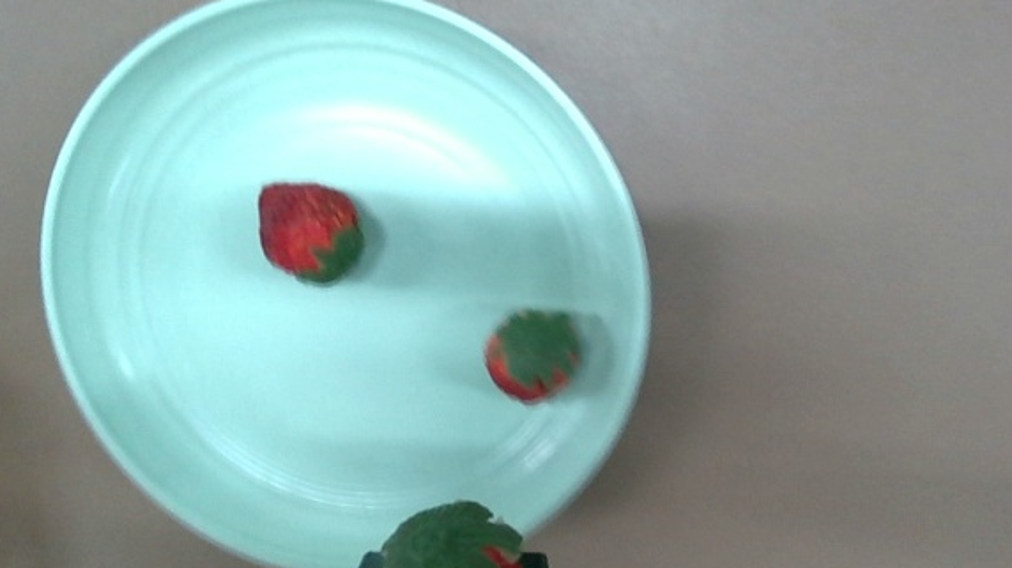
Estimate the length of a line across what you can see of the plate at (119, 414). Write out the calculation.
Real span ≈ 19.7 cm
Edges: (54, 345), (633, 202)
Span in the image = sqrt((633 - 54)^2 + (345 - 202)^2) = 596 px
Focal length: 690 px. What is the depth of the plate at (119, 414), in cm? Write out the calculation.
Distance = focal length * real span / span in the image = 690 * 19.7 / 596 = 22.8 cm
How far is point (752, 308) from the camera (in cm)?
24.3
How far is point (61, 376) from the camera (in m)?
0.266
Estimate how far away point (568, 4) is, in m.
0.219
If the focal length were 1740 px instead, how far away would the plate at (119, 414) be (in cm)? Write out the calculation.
Distance = focal length * real span / span in the image = 1740 * 19.7 / 596 = 57.5 cm
